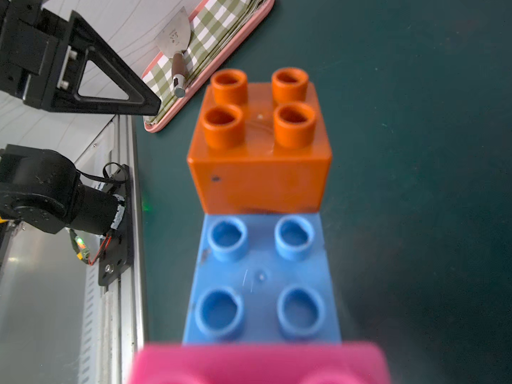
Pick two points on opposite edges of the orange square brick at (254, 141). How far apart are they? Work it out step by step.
Real span ≈ 4.1 cm
Endpoints: (191, 142), (328, 140)
Span in pixels = √((328 − 191)² + (142 − 140)²) = 137 px
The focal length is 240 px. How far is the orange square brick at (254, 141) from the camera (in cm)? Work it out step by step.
Depth = focal length × real span / span in pixels = 240 × 4.1 / 137 = 7.2 cm
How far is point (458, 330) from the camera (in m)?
0.14
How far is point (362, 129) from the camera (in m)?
0.22
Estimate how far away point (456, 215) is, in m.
0.16
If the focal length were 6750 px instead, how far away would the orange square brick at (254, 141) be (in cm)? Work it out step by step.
Depth = focal length × real span / span in pixels = 6750 × 4.1 / 137 = 202.0 cm
